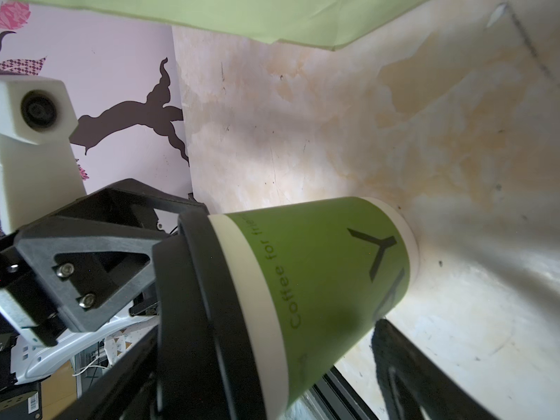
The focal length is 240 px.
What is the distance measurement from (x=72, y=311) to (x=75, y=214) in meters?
0.056

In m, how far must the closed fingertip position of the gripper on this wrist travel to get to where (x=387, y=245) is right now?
0.068

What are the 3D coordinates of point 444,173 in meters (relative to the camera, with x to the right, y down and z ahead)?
(0.077, -0.016, 0.112)

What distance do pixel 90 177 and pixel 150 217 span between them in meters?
0.510

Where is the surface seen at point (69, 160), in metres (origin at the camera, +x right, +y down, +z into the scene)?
(-0.143, -0.032, 0.153)

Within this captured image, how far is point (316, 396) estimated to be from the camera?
0.257 metres

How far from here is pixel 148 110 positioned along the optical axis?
567 millimetres

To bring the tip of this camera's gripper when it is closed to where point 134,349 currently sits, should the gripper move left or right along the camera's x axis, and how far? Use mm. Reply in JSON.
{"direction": "left", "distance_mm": 44}

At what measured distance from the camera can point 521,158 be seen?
90 mm

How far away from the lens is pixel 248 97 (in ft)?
0.847

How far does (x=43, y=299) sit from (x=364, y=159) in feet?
0.684

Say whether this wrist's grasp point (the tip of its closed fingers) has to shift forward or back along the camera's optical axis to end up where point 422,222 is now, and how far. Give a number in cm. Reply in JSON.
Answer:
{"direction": "forward", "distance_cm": 3.0}

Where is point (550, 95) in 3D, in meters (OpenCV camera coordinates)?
(0.091, -0.036, 0.081)

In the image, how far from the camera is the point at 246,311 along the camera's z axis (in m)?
0.075

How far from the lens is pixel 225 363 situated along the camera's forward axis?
69 mm

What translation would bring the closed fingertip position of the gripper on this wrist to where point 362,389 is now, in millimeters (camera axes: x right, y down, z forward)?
(69, 86, 98)

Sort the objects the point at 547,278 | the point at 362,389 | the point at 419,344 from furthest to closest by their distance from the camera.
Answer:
the point at 362,389, the point at 419,344, the point at 547,278

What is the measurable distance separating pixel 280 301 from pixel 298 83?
0.161 metres

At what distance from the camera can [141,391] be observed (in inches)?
2.97

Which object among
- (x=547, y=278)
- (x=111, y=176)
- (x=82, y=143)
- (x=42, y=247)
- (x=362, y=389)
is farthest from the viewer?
(x=111, y=176)

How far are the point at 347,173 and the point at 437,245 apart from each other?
6.5 centimetres

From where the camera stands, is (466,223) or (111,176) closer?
(466,223)

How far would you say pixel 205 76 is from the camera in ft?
1.195

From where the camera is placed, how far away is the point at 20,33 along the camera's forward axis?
41.8 centimetres

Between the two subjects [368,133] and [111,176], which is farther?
[111,176]

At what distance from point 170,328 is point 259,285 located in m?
0.029
